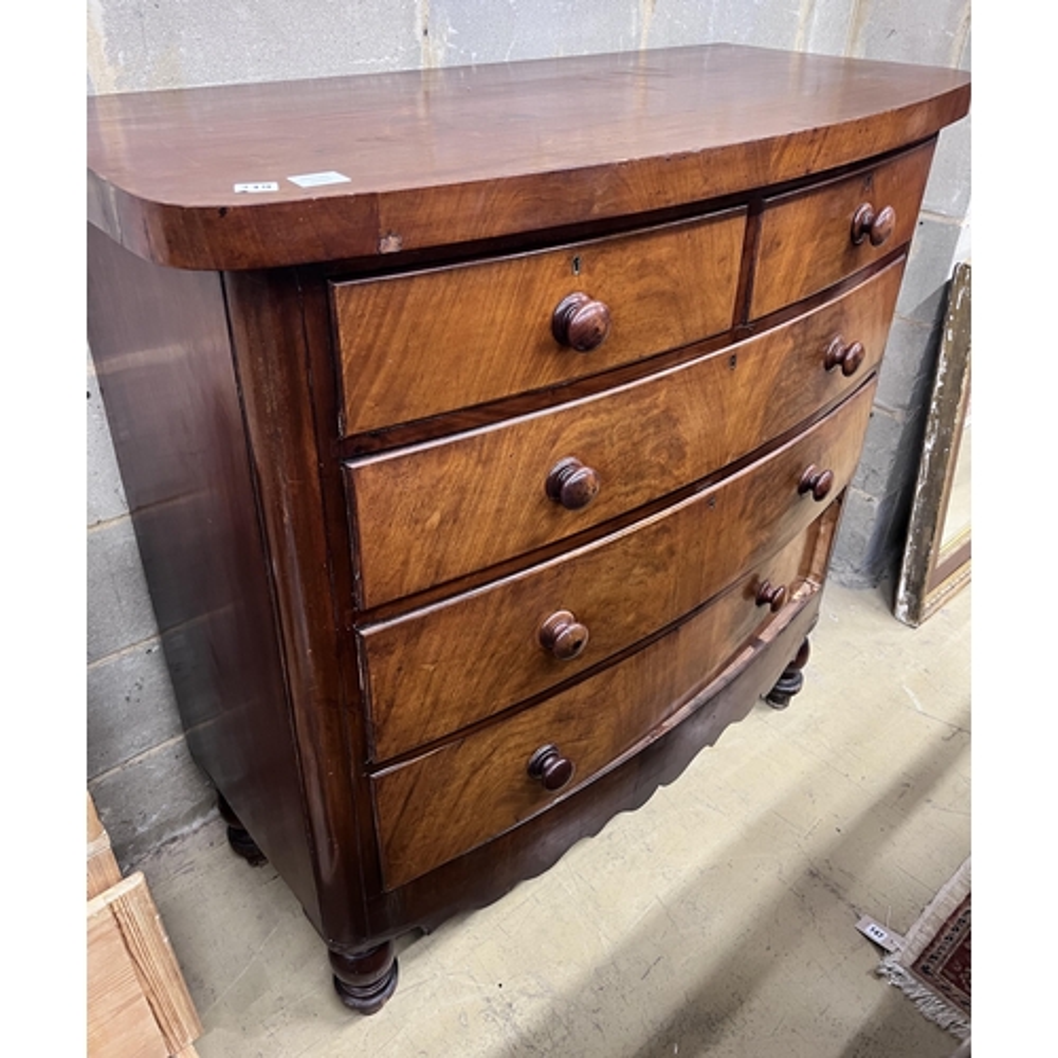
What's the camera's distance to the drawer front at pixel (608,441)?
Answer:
154.8 centimetres.
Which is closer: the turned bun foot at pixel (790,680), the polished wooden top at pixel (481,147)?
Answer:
The polished wooden top.
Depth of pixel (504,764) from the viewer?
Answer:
170.0 centimetres.
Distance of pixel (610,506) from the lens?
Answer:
160.2 centimetres.
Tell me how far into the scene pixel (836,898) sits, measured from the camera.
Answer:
216.1 centimetres.
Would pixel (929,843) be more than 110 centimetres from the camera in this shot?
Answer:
Yep.
